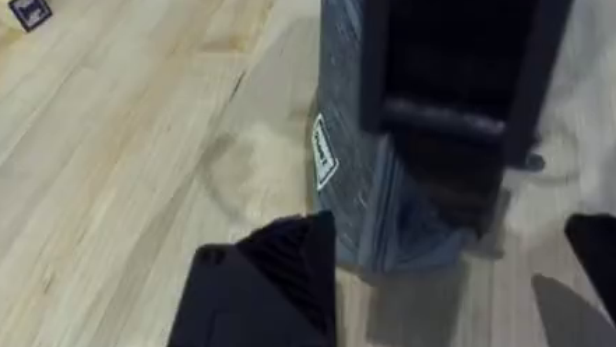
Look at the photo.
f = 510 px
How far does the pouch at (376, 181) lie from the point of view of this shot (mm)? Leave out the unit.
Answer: 219
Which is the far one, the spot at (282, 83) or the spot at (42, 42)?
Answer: spot at (42, 42)
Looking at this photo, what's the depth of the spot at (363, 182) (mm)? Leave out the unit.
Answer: 227
